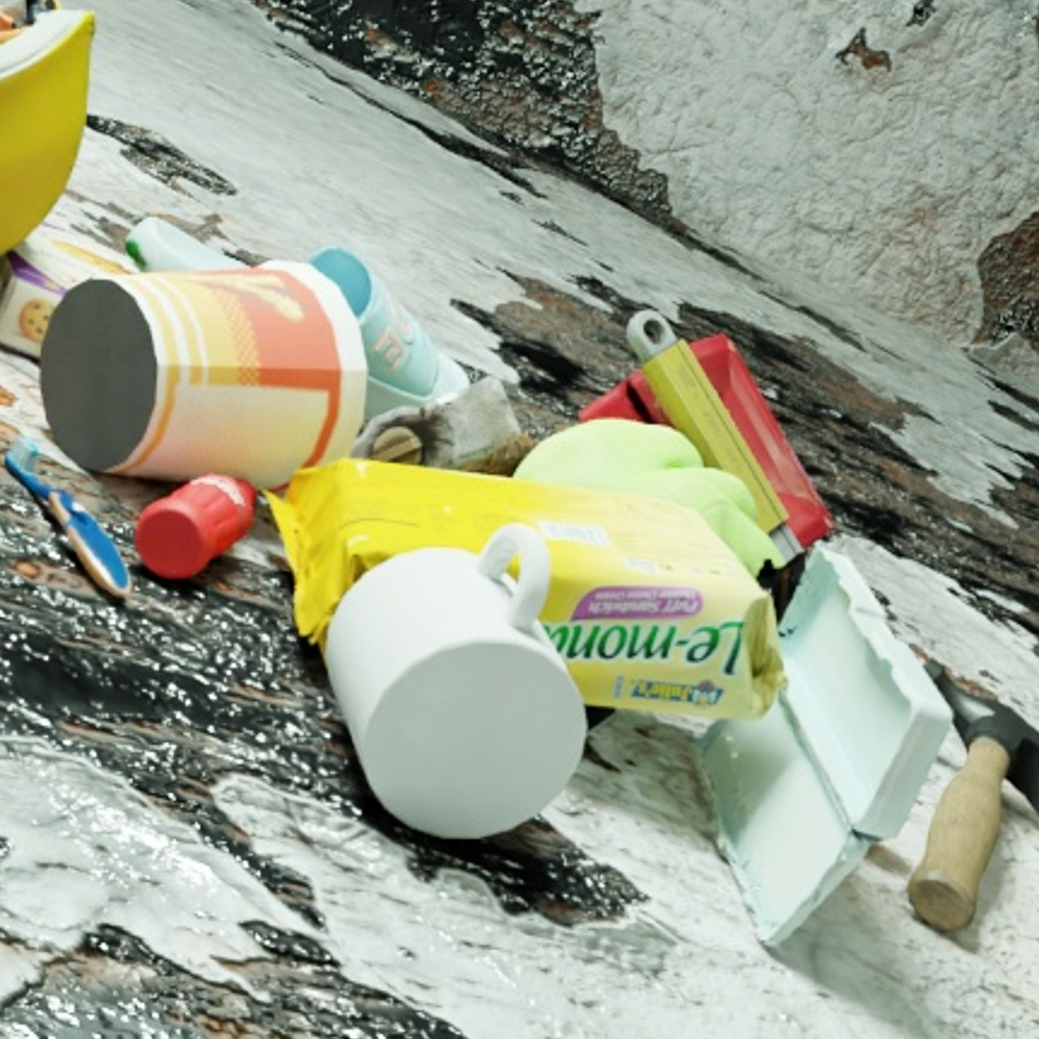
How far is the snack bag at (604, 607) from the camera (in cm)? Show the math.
Opposite edges: (286, 554), (777, 624)
Real size across the view ≈ 23.9 cm
Size in pixels = √((777 − 286)² + (624 − 554)²) = 496 px
Focal length ≈ 2210 px
Distance from the camera = focal length × real size / size in pixels = 2210 × 23.9 / 496 = 106.5 cm
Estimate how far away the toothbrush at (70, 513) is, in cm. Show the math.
Opposite edges: (11, 442), (128, 598)
Real size across the view ≈ 8.7 cm
Size in pixels = √((128 − 11)² + (598 − 442)²) = 195 px
Distance from the camera = focal length × real size / size in pixels = 2210 × 8.7 / 195 = 98.6 cm
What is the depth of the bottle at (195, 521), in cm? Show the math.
Opposite edges: (142, 566), (243, 481)
Real size across the view ≈ 6.3 cm
Size in pixels = √((243 − 142)² + (566 − 481)²) = 132 px
Distance from the camera = focal length × real size / size in pixels = 2210 × 6.3 / 132 = 105.5 cm
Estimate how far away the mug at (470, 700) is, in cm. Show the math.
Opposite edges: (423, 548), (494, 836)
Real size across the view ≈ 12.3 cm
Size in pixels = √((494 − 423)² + (836 − 548)²) = 297 px
Distance from the camera = focal length × real size / size in pixels = 2210 × 12.3 / 297 = 91.5 cm
